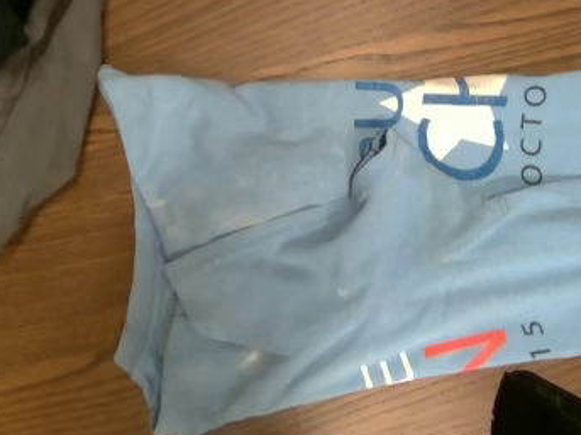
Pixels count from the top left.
Camera-to-spot at pixel x=534, y=429 range?
a) 12.8 centimeters
b) 18.6 centimeters
c) 26.9 centimeters
d) 8.8 centimeters
d)
Measured from the camera, is the spot at pixel x=187, y=303 farther than the spot at pixel x=14, y=175?
a) Yes
b) No
a)
Tell me the distance from the viewpoint to the spot at pixel x=473, y=173.
a) 38.4 centimeters
b) 75.2 centimeters
a)
